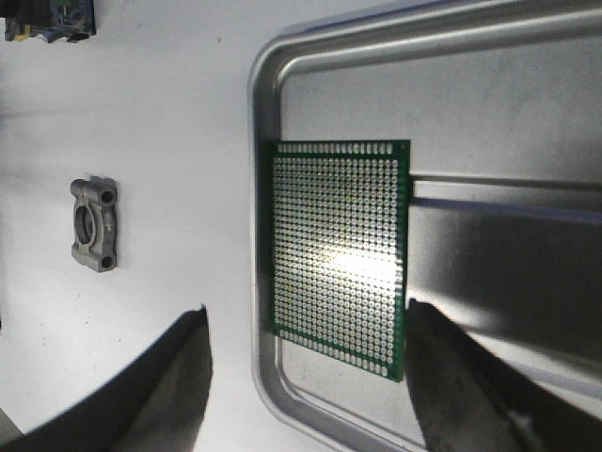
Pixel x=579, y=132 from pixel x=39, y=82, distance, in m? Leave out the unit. 0.345
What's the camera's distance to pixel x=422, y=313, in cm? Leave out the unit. 10.6
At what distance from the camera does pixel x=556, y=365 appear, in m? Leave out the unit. 0.124
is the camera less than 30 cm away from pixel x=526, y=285 Yes
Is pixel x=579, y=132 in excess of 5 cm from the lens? Yes
